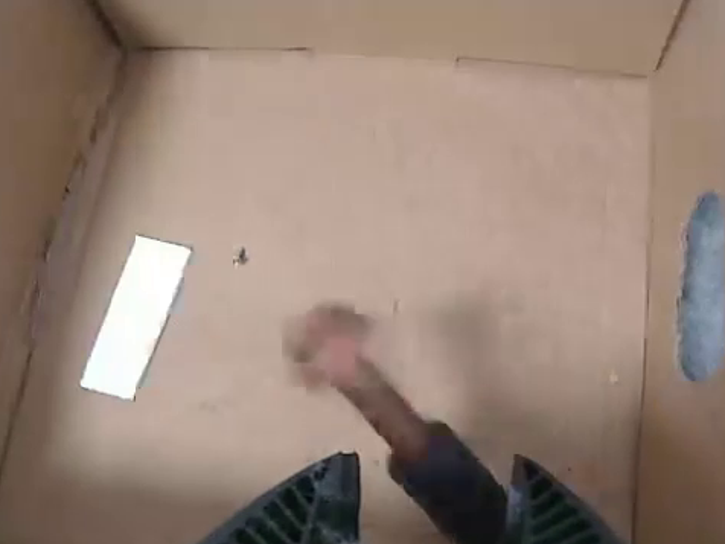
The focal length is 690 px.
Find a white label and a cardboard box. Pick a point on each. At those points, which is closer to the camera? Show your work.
White label: pixel (137, 316), depth ≈ 20.9 cm
Cardboard box: pixel (701, 456), depth ≈ 15.0 cm
Compare the depths: 15.0 < 20.9
Closer to the camera: cardboard box
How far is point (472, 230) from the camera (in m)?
0.214
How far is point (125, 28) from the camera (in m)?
0.229
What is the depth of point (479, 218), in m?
0.215
